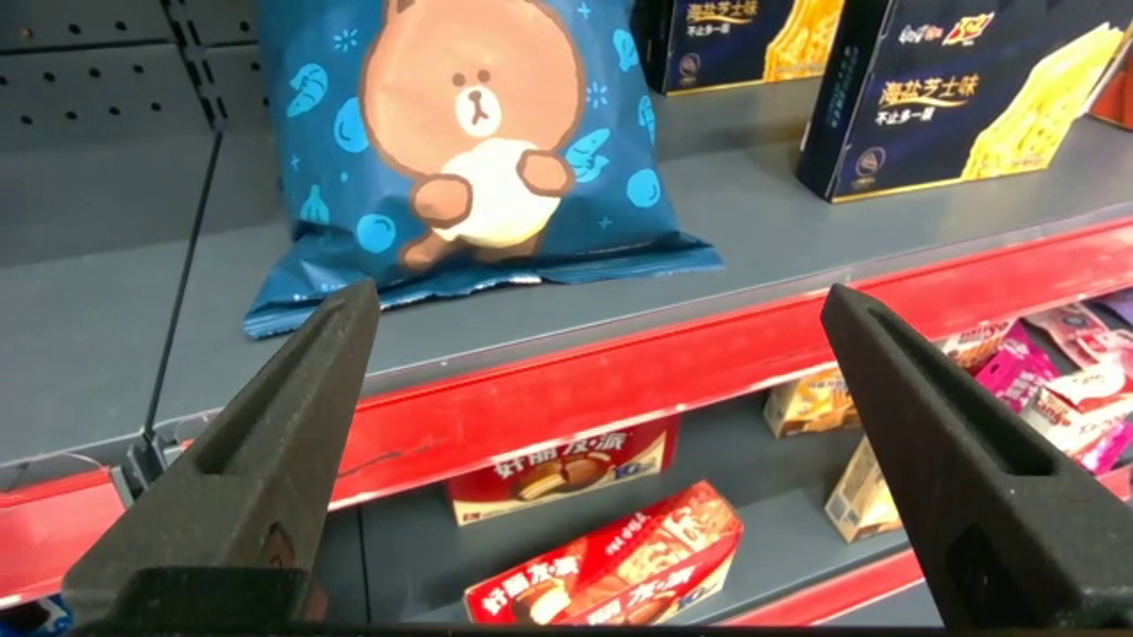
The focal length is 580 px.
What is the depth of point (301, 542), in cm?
8.5
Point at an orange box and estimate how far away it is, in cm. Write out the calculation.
Position in the image: (556, 471)
Opposite edges: (452, 499), (675, 440)
Apparent span = sqrt((675 - 452)^2 + (499 - 440)^2) = 231 px
Real span ≈ 25.6 cm
Distance from the camera = focal length * real span / apparent span = 580 * 25.6 / 231 = 64.3 cm
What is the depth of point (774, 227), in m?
0.311
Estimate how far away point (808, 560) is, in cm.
62.2
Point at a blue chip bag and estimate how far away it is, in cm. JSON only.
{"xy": [462, 107], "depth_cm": 22.6}
